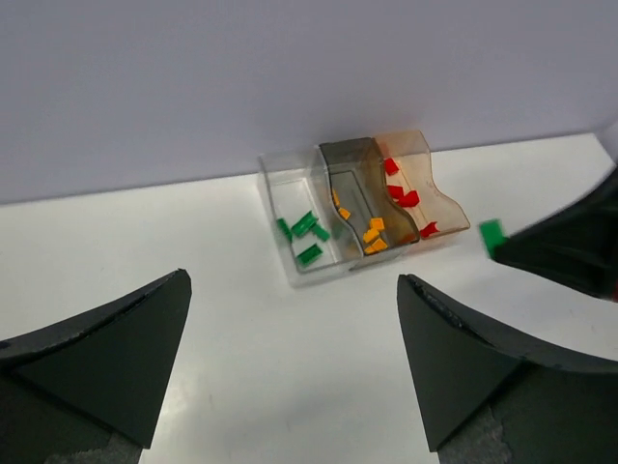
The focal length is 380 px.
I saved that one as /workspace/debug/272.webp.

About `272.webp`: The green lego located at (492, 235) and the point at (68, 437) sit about 315 millimeters from each other.
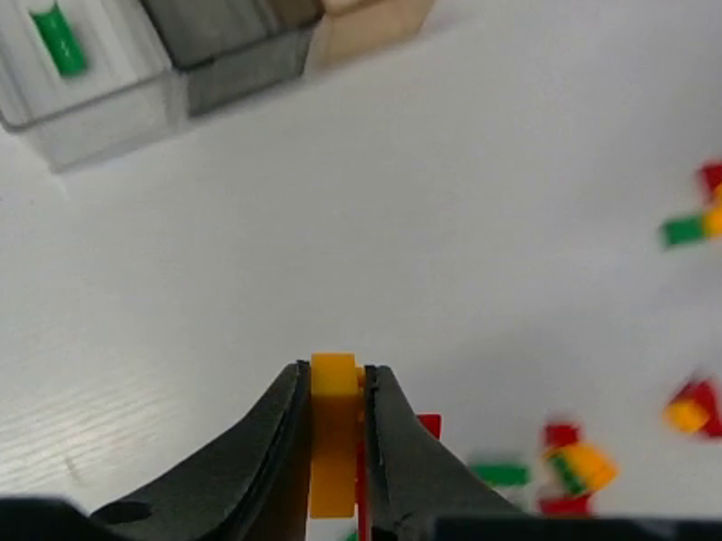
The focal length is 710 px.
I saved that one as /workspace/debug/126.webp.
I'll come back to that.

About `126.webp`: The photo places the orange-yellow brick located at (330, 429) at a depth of 140 millimeters.
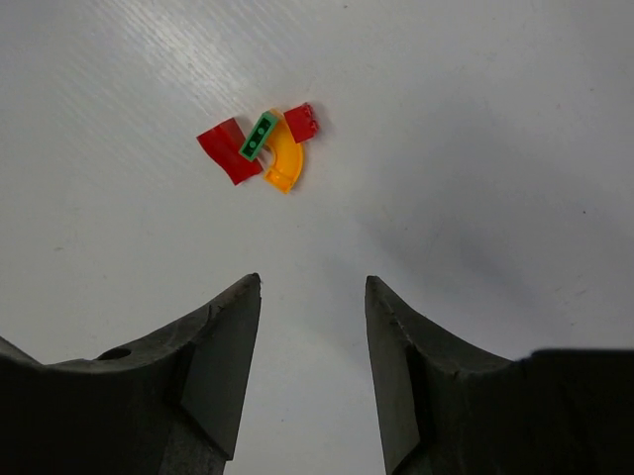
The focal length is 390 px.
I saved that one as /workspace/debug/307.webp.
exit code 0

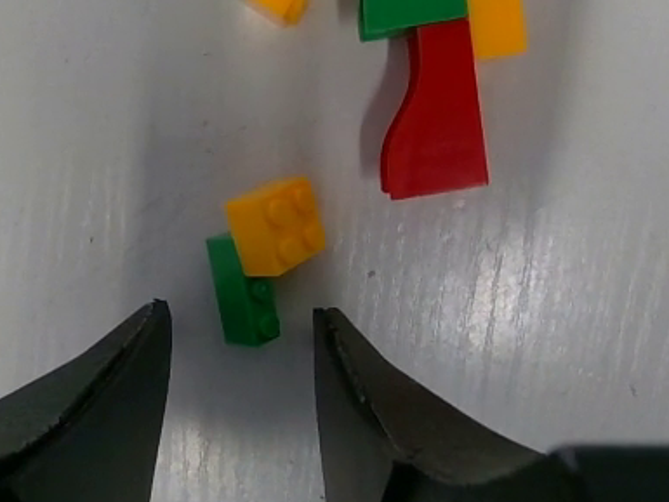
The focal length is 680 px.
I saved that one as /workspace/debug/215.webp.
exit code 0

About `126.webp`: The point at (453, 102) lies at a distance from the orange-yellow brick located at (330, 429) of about 330 millimeters.
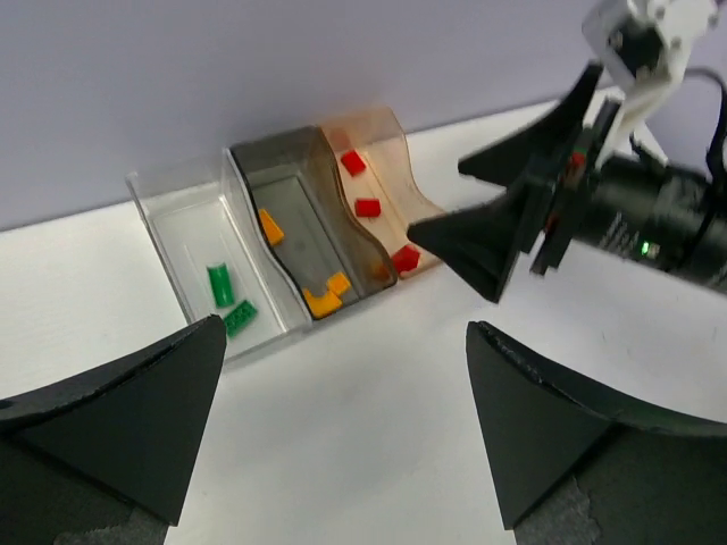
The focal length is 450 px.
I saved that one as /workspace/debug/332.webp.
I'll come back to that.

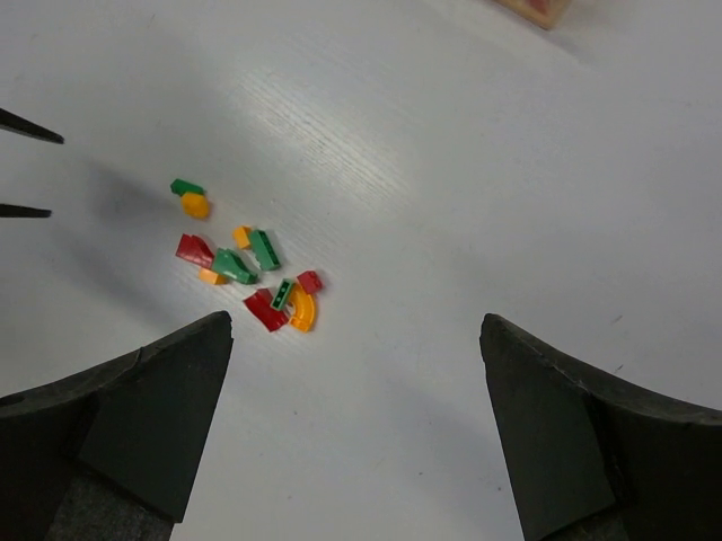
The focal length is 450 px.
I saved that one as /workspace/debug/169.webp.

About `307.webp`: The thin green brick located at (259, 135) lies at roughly 194 millimeters from the camera.
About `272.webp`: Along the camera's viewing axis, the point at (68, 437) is 76 millimeters out.
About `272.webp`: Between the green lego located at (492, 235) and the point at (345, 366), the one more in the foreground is the green lego located at (492, 235).
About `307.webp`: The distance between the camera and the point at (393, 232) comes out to 222 millimeters.
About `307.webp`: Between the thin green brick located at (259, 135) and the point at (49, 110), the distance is 123 millimeters.
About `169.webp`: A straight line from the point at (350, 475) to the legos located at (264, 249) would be 187 millimeters long.
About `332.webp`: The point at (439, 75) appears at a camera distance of 420 millimeters.
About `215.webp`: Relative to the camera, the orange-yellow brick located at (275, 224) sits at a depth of 136 millimeters.
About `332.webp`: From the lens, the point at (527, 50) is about 449 millimeters away.
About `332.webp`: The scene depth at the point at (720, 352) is 544 millimeters.
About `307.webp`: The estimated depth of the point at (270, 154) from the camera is 209 millimeters.
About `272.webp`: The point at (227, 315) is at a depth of 434 millimeters.
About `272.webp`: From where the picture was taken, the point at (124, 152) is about 412 millimeters away.
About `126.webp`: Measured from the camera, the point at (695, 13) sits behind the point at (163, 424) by 121 millimeters.
